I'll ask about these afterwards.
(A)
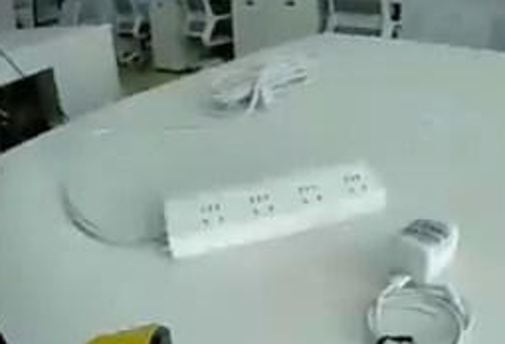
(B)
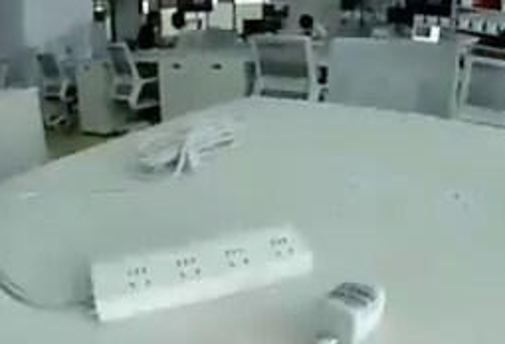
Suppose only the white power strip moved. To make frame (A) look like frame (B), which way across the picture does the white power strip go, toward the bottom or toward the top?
Toward the bottom

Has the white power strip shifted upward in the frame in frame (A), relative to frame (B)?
Yes

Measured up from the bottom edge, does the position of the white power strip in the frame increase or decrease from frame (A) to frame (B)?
Decrease

